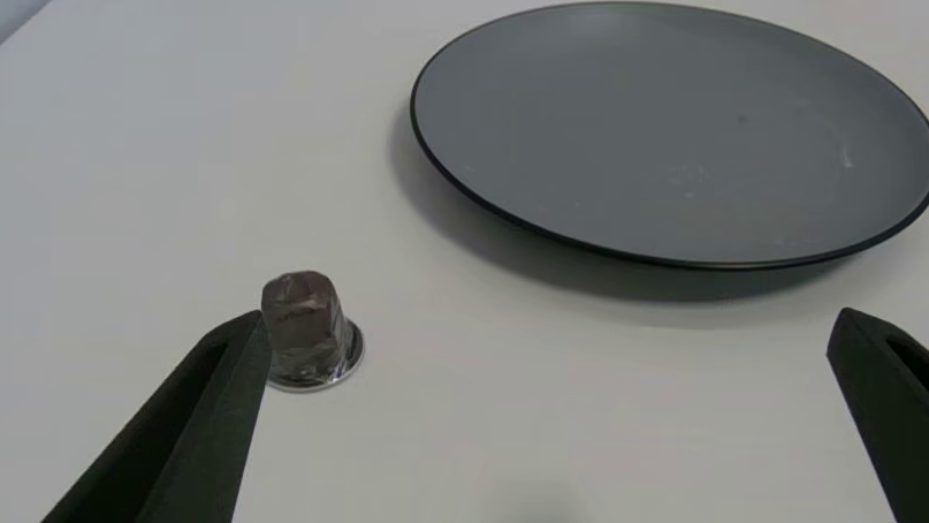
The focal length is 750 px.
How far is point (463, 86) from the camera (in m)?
0.341
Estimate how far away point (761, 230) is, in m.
0.291
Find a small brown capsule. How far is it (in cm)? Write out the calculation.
Pixel: (306, 327)
Edge pixels: (305, 271), (319, 390)
Span in the image = √((319 - 305)² + (390 - 271)²) = 120 px
Physical span ≈ 3.8 cm
Distance = focal length · physical span / span in the image = 750 · 3.8 / 120 = 23.8 cm
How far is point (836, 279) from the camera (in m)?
0.281
